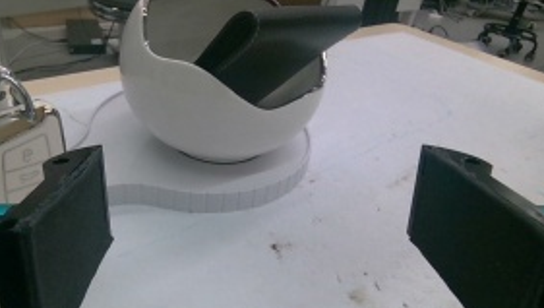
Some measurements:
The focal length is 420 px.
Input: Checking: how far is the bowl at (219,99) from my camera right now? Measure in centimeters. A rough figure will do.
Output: Around 23 centimeters.
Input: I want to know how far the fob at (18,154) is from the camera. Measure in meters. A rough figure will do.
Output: Around 0.18 meters.
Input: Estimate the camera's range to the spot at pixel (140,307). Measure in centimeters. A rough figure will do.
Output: Around 19 centimeters.
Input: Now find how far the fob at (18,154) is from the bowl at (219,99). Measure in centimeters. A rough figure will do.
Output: Around 10 centimeters.
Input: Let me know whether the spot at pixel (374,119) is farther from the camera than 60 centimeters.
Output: No.
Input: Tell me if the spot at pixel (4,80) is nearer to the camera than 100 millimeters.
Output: No.
